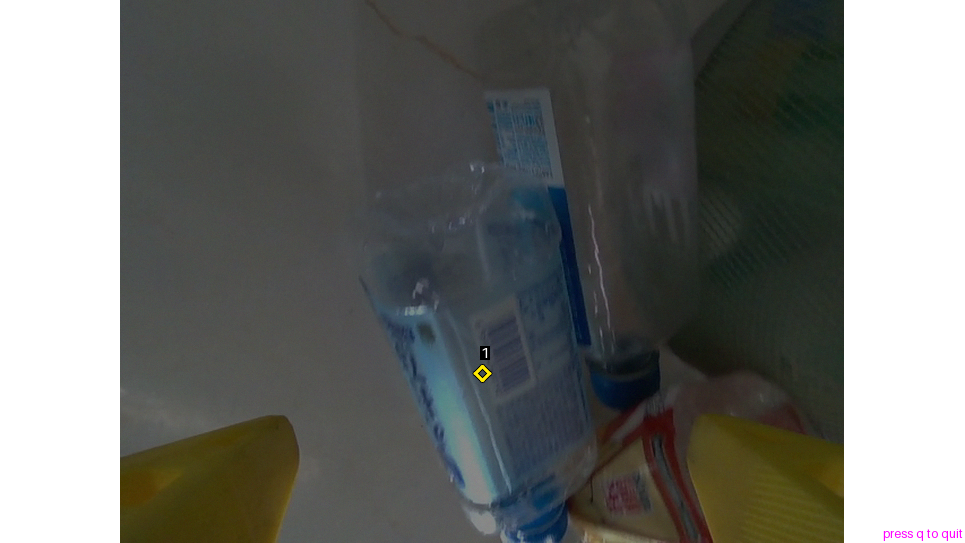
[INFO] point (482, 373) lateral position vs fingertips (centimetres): left: 0.2
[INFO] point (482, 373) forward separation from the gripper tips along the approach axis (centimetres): 3.0
